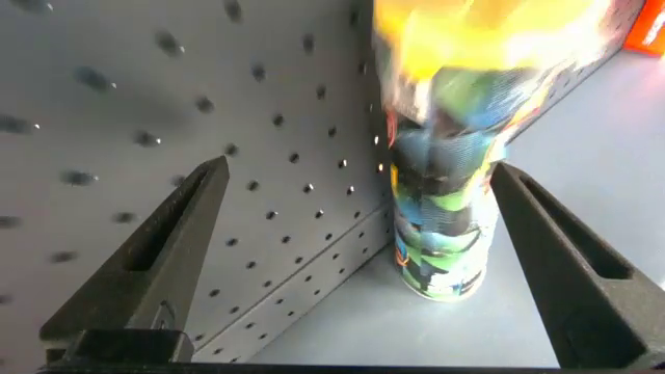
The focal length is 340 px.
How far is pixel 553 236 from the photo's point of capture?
91 mm

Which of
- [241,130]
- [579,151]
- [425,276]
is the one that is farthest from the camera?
[579,151]

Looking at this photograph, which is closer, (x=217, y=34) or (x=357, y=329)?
(x=217, y=34)

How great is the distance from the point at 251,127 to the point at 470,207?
10.7 cm

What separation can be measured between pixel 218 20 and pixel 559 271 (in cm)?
12.9

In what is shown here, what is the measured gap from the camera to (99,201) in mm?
123

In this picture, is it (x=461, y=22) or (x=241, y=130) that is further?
(x=241, y=130)

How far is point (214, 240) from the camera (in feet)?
0.554

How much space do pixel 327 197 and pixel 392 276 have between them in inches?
4.17

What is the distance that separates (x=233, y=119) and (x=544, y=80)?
0.113 m

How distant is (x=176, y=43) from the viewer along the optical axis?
111 mm

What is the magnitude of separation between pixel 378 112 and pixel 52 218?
0.154 m

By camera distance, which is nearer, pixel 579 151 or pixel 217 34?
pixel 217 34

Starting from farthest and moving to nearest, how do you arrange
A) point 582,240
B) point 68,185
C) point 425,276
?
point 425,276 → point 68,185 → point 582,240

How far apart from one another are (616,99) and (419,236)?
32.6 centimetres

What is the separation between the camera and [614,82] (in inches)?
14.62

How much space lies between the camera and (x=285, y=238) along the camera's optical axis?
20.5cm

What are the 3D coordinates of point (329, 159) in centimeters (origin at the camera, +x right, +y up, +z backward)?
(-0.1, 1.7, -18.9)

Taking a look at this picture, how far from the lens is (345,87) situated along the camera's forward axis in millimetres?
167

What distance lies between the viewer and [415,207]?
168mm

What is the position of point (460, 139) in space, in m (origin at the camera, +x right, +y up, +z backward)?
(0.047, 0.019, -0.123)

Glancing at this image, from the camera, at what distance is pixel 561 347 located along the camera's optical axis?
0.087m

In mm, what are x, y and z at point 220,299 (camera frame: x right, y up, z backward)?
(-64, -63, -196)
